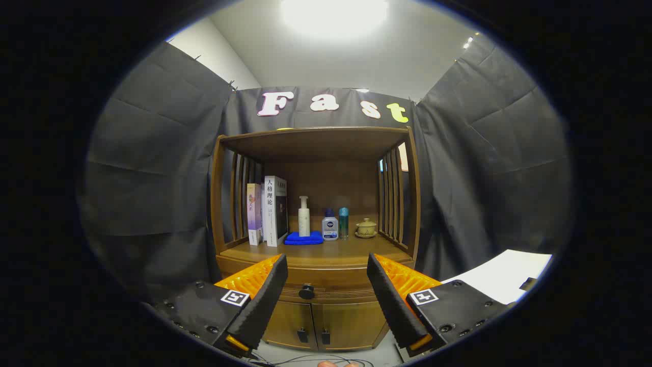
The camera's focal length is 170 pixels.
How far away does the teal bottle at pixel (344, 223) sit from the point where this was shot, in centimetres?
The camera is separated from the teal bottle at pixel (344, 223) by 62.5 cm.
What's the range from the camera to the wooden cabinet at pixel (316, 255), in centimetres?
In this image, the depth of the wooden cabinet at pixel (316, 255) is roughly 44.9 cm.
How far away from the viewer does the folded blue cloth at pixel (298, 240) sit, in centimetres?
The folded blue cloth at pixel (298, 240) appears at a camera distance of 55.0 cm.
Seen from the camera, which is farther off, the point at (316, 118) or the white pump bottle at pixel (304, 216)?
In this photo, of the point at (316, 118) and the white pump bottle at pixel (304, 216), the more distant one is the point at (316, 118).
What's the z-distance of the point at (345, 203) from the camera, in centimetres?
The depth of the point at (345, 203) is 73.0 cm.
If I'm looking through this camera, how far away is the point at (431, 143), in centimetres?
In this image, the depth of the point at (431, 143) is roughly 120.8 cm.
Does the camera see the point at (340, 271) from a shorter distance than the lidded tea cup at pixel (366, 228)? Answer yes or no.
Yes.
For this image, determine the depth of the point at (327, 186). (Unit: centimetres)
The point at (327, 186) sits 73.6 cm from the camera.
